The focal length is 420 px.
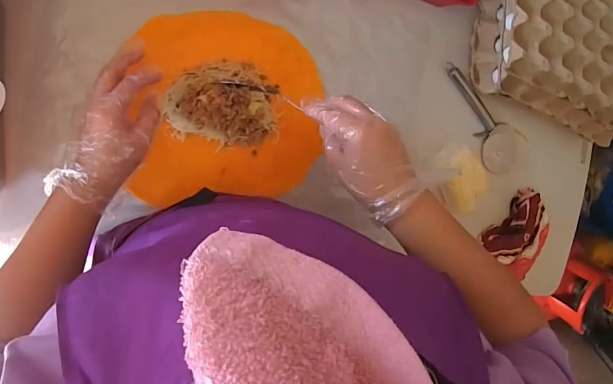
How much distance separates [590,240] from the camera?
1.395 meters

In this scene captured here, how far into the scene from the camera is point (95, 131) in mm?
343

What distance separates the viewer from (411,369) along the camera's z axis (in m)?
0.135

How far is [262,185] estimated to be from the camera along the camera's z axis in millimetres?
514

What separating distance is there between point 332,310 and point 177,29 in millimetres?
407

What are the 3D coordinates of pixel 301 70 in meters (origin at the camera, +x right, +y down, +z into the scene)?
(-0.001, -0.152, 0.507)

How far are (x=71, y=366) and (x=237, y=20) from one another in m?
0.432

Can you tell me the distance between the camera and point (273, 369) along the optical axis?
0.369ft

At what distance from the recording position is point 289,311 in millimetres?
142

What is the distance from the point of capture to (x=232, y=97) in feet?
1.435

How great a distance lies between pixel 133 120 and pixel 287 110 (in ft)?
0.644

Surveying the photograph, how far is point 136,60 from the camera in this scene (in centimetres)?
37.4

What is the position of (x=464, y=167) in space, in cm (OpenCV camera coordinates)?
(21.7, -4.2, 53.9)

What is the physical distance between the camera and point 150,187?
472mm

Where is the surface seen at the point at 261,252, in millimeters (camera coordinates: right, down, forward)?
(-18, 24, 166)
